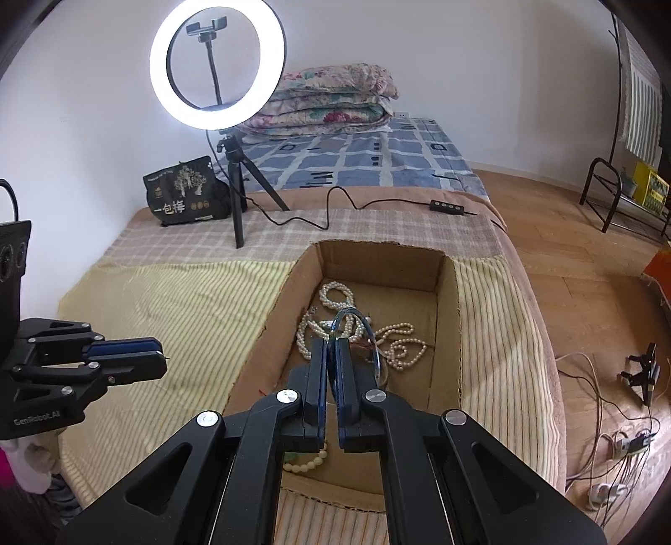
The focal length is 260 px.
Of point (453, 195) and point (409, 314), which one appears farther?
point (453, 195)

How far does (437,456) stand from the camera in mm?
60

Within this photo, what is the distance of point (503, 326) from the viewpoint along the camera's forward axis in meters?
0.255

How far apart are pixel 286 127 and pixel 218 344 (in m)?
1.033

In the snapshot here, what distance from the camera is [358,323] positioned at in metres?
0.279

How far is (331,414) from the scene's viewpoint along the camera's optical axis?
0.714 feet

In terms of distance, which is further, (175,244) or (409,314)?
(175,244)

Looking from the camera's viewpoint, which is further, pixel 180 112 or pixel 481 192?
pixel 481 192

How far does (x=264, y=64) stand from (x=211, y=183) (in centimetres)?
29.0

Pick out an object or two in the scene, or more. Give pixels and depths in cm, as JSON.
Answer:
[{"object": "black tripod", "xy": [232, 151], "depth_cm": 38.6}, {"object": "black printed snack bag", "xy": [184, 194], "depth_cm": 49.9}]

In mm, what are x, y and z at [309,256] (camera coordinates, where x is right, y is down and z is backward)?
(-25, -26, -304)

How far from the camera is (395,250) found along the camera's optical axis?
288 millimetres

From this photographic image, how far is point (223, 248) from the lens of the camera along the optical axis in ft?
1.467

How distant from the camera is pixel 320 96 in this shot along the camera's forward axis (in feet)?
2.888

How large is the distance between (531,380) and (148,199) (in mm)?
812

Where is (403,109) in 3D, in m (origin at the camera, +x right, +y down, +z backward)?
(0.422, -0.982, -1.219)

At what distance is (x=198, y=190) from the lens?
488 millimetres

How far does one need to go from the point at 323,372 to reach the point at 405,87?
5.169 ft
